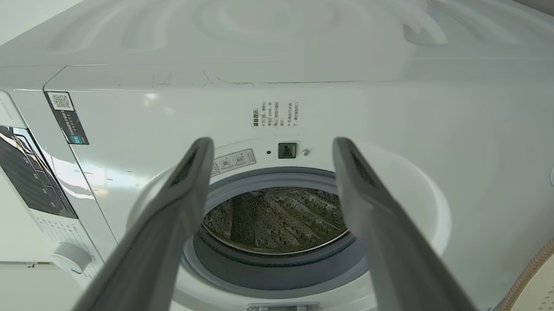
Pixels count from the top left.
The 3D distance between the spot at pixel [245, 90] and the spot at pixel [139, 190] comes to 19.2 centimetres.
The distance from the camera to the spot at pixel [132, 197] is 37.9 centimetres.
The spot at pixel [292, 106] appears at a camera distance of 30.4 centimetres.
The direct distance between the spot at pixel [292, 106] and the spot at pixel [132, 197] works out to 23.3 centimetres.
